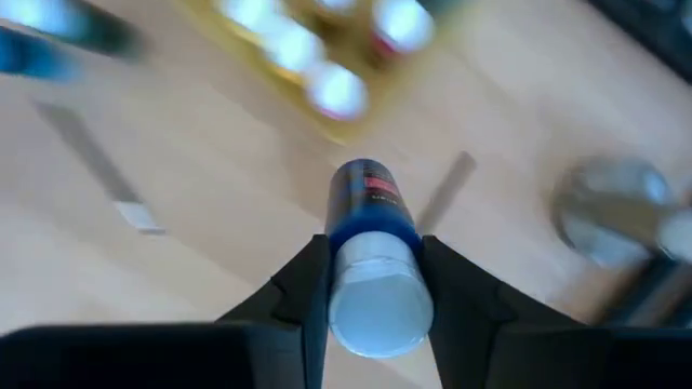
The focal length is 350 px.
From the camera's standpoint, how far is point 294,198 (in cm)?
32.2

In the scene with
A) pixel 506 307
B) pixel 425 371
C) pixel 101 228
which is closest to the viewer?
pixel 506 307

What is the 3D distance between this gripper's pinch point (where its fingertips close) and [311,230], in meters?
0.223

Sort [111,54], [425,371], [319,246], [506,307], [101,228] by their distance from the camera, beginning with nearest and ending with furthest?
[506,307], [319,246], [111,54], [101,228], [425,371]

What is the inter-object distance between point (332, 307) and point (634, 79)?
0.367 metres

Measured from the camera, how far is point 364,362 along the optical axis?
1.174ft

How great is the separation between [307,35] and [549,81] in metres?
0.228

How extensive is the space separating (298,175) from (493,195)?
0.594ft

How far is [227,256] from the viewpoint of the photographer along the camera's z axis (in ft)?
1.084

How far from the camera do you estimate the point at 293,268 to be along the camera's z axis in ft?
0.268

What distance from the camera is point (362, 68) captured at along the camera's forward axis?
301 millimetres

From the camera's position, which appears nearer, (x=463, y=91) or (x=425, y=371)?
(x=463, y=91)

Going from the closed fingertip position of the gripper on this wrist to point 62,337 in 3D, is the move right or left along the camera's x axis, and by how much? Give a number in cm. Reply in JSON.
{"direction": "left", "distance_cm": 3.9}

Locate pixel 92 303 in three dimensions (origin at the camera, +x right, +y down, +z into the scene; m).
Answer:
(-0.242, 0.106, 0.335)

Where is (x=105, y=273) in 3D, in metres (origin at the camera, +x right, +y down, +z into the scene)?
(-0.225, 0.077, 0.329)

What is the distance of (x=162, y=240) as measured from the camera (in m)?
0.325

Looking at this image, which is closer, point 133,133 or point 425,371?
point 133,133

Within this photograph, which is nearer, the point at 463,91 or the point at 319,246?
the point at 319,246

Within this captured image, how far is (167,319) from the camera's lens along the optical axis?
13.41 inches

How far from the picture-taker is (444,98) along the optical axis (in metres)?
0.308

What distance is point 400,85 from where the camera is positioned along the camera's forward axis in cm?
30.5

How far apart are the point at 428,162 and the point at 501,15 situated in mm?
137

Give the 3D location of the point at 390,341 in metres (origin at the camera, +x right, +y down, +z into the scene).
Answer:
(0.011, 0.036, 0.085)

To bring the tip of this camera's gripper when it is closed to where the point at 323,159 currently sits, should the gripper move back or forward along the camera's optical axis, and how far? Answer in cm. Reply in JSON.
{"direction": "forward", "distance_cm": 20.6}

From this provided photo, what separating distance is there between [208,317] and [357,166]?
271mm

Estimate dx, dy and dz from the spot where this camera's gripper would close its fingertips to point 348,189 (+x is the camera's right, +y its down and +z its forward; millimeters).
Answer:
(-9, -20, 17)

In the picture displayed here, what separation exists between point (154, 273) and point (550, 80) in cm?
40.3
